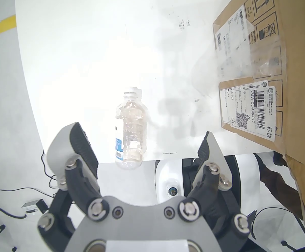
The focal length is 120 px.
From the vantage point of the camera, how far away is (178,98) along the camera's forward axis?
0.964 ft

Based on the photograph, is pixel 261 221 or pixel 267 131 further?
pixel 261 221

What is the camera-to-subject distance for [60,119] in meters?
0.307

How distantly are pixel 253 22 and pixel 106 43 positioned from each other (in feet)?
0.907

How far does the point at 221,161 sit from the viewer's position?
97 millimetres

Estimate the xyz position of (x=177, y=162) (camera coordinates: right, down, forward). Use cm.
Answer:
(13.0, 19.1, 64.2)

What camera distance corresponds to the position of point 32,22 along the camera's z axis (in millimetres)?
259

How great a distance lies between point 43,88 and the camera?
29.2 centimetres

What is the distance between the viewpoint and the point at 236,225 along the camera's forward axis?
6.1 centimetres

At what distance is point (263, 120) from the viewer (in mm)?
184

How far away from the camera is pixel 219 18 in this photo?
0.244 meters

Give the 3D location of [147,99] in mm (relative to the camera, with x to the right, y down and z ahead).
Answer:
(-12, -63, 295)

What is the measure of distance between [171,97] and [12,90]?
1428 millimetres

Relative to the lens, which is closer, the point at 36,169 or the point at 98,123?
the point at 98,123

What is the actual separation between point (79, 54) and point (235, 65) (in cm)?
34.3

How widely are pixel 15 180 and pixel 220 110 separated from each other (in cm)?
182.1
